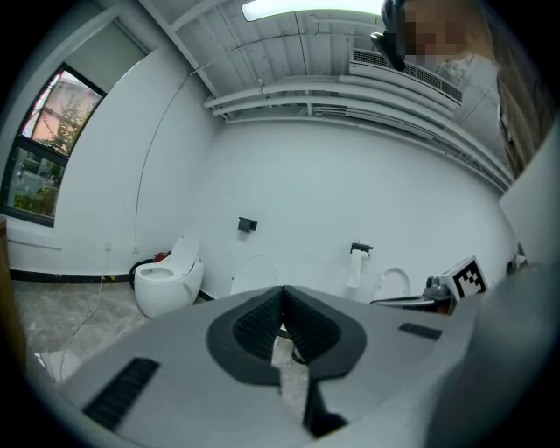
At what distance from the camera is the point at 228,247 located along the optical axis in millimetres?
1391

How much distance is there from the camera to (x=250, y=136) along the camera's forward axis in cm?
159.0

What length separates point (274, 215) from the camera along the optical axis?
4.345 feet

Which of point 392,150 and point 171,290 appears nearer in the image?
point 171,290

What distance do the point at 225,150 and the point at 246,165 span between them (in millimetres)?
500

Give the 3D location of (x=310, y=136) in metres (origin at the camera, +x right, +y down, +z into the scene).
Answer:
(0.357, -1.030, 1.383)

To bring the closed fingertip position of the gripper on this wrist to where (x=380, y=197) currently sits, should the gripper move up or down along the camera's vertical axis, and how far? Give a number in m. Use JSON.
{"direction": "up", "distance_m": 0.313}

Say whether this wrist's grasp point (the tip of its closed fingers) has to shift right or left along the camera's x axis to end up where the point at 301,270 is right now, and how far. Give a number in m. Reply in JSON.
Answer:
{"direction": "right", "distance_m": 0.190}

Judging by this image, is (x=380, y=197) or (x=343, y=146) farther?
(x=343, y=146)

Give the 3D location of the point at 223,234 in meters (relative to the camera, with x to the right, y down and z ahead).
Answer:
(-0.641, 0.118, 1.432)

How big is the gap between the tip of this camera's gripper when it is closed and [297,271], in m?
1.15

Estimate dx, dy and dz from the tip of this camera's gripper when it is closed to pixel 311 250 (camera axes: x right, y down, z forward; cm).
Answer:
(27.8, 19.6, 107.7)

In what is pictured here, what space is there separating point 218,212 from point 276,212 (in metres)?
0.72

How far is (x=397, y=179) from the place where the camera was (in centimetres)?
108.0

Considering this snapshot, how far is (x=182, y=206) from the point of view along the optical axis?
1559 millimetres

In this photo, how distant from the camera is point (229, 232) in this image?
1416mm

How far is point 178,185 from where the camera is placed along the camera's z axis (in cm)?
144.1

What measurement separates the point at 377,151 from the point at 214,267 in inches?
89.37

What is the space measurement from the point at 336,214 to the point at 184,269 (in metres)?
1.51

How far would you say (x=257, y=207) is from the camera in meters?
1.38

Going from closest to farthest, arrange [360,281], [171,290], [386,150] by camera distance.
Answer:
[171,290] < [360,281] < [386,150]

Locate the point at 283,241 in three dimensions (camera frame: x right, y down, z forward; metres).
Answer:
(0.029, 0.176, 1.261)

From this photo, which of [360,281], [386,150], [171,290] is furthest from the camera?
[386,150]

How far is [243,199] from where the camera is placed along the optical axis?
4.724ft

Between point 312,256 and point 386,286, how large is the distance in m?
0.66

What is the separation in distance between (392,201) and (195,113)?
102.15 inches

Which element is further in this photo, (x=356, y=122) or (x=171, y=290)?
(x=356, y=122)
